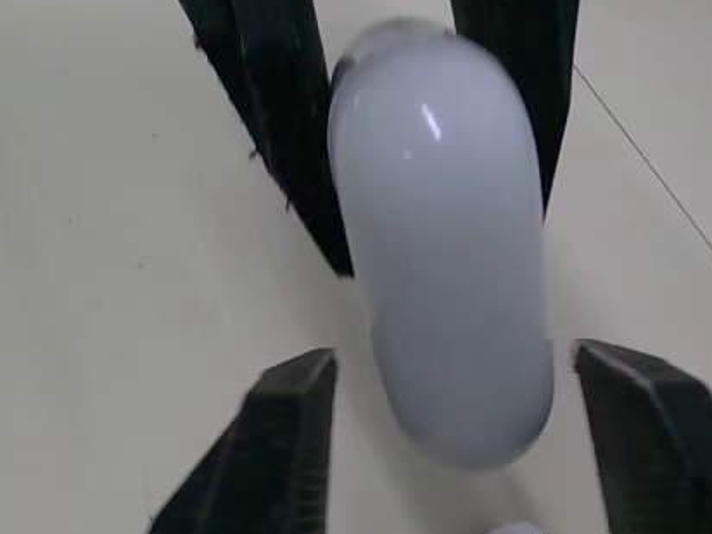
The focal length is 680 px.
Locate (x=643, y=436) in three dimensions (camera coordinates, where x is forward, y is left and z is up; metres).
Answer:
(0.072, -0.032, -0.019)

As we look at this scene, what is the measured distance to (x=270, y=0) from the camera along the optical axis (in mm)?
79

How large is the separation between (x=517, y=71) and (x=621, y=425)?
0.044 meters

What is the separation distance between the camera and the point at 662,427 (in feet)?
0.221

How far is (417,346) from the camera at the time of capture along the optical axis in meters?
0.079

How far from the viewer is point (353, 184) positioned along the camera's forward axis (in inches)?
2.95

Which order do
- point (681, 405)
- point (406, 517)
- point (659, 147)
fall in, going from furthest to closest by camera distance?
point (659, 147), point (406, 517), point (681, 405)

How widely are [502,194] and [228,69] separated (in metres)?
0.036

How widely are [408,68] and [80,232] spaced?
17.5 centimetres

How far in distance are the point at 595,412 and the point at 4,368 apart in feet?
0.554

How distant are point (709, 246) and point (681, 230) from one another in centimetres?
1.2

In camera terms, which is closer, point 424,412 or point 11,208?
point 424,412

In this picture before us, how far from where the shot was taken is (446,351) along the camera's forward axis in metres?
0.078

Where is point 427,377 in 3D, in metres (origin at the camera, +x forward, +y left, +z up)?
(0.081, -0.009, -0.013)

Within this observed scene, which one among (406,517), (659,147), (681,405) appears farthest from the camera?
(659,147)

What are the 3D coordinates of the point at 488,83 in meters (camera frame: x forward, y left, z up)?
(0.073, -0.014, 0.020)

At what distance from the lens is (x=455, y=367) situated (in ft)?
0.260

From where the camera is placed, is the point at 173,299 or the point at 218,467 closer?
the point at 218,467

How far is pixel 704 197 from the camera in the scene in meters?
0.267

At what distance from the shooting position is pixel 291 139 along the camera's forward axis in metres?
0.084

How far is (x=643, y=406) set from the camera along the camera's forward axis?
0.072 meters

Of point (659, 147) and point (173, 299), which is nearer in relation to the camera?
point (173, 299)
